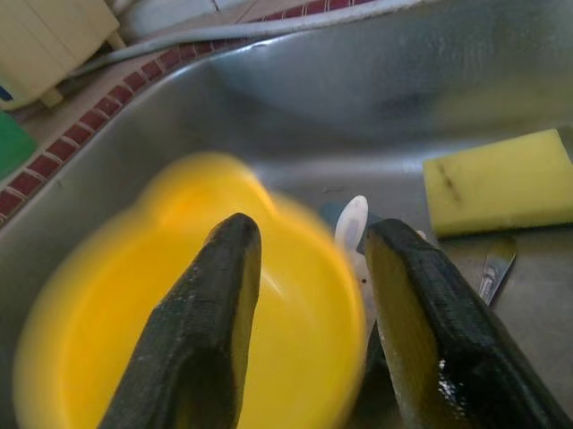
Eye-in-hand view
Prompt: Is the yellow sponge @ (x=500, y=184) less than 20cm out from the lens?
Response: no

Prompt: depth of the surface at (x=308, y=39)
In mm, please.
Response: 259mm

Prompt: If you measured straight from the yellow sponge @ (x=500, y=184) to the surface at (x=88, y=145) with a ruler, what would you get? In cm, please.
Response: 31.7cm

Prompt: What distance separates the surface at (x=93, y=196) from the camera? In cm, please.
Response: 29.8cm

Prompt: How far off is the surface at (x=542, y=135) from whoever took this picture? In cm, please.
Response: 24.8cm

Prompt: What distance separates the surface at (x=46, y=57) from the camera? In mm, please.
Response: 332mm

